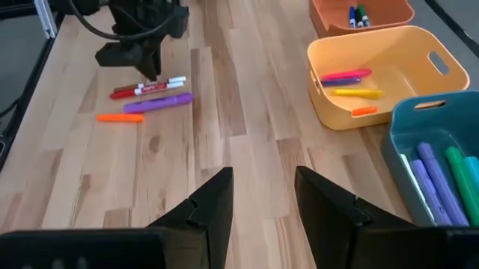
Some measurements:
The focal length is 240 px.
Q: Please estimate how far the purple Sharpie marker at (424,149) lies ahead of the gripper tips along its pointing axis. (Unit: metres)
A: 0.222 m
Q: my fingertips and the teal plastic bin at (435,119): how far apart, in metres?
A: 0.373 m
Q: Give me the side offset to the purple Sharpie marker at (424,149), measured from the fingertips. (Unit: metres)
A: 0.251 m right
